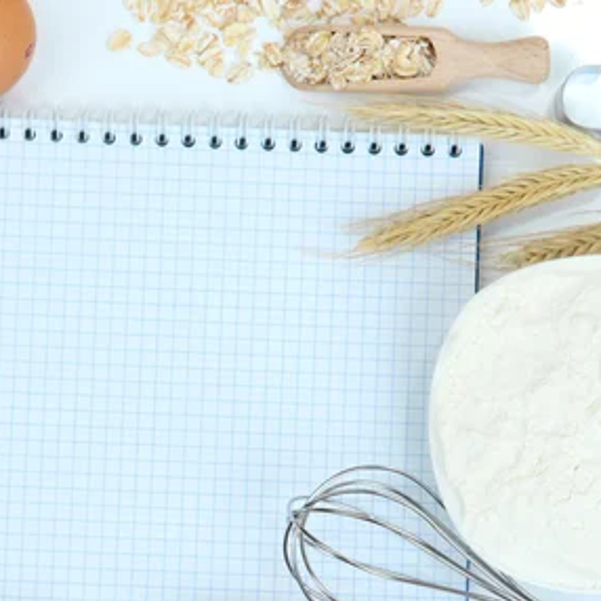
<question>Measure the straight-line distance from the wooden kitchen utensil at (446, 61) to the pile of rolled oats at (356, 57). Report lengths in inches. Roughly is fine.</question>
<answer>1</answer>
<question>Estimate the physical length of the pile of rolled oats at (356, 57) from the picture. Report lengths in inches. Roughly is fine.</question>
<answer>2</answer>
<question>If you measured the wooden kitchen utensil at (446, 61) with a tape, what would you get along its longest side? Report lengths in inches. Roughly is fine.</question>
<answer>3</answer>
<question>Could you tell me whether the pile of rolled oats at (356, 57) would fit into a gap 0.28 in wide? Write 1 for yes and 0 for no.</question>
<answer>0</answer>
